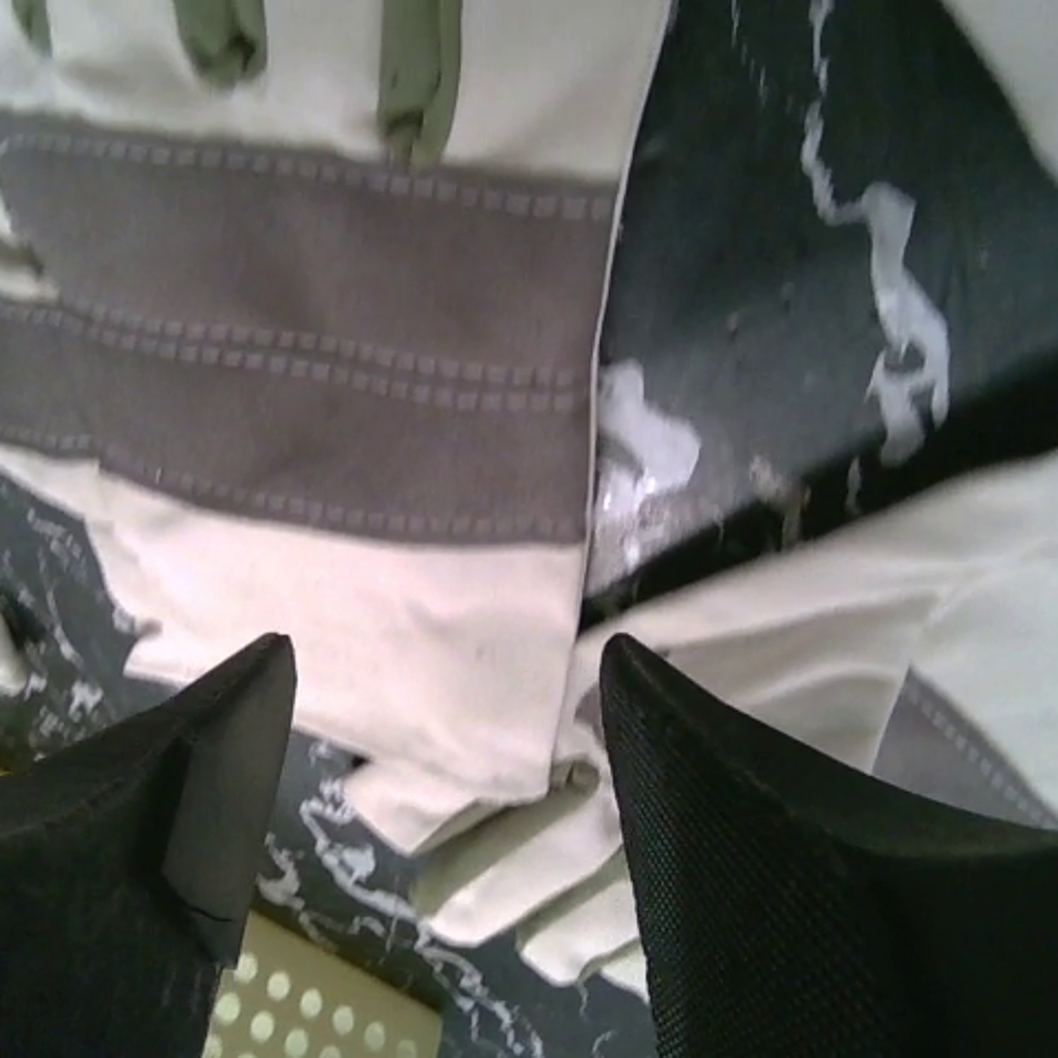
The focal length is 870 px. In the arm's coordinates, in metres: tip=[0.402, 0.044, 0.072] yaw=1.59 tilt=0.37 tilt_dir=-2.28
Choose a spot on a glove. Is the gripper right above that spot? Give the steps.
Glove: at (309, 406)
Where the gripper would land: (501, 532)
Error right in the picture ≈ -0.040 m
Error up in the picture ≈ 0.025 m
Picture right, in the arm's axes = (cos(yaw), sin(yaw)) = (cos(1.59), sin(1.59)) = (-0.019, 1.000)
Picture up, in the arm's axes = (-sin(yaw), cos(yaw)) = (-1.000, -0.019)
Move = error right × picture right + error up × picture up = -0.040 × (-0.019, 1.000) + 0.025 × (-1.000, -0.019) = (-0.024, -0.040) m
New position = tip + move = (0.402, 0.044) + (-0.024, -0.040) = (0.378, 0.004) m
Distance to move = √((-0.024)² + (-0.040)²) = 0.047 m
Lined up (within 0.02 m)? 0.047 ≥ 0.02, so no
